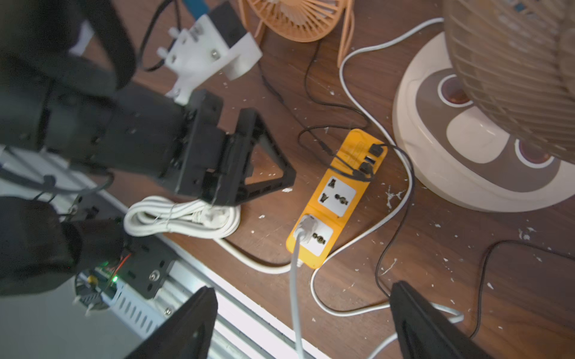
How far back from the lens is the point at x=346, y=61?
Approximately 27.8 centimeters
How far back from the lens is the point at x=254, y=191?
Approximately 17.3 centimeters
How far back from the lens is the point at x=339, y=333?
Approximately 24.1 centimeters
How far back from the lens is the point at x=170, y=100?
Approximately 13.6 centimeters
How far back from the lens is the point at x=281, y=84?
Approximately 29.0 centimeters
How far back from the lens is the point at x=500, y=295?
Approximately 21.8 centimeters
